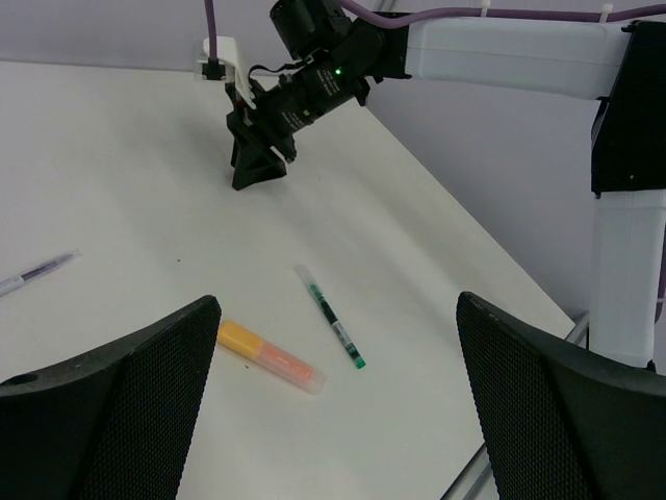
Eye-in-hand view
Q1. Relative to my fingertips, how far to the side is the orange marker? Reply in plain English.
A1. 9.8 cm left, roughly.

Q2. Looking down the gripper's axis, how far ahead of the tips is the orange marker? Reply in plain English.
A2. 10.4 cm.

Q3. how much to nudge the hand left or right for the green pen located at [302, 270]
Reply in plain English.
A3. 4.3 cm left.

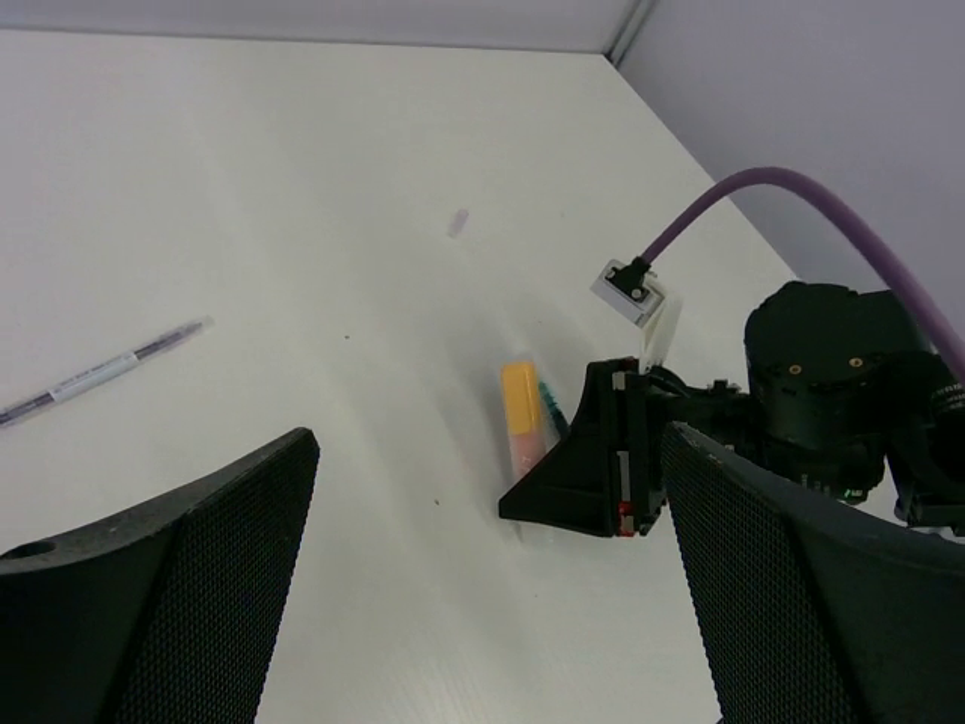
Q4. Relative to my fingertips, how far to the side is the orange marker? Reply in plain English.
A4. 2.2 cm right, roughly.

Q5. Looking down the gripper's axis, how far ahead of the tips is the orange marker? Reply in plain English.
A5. 16.1 cm.

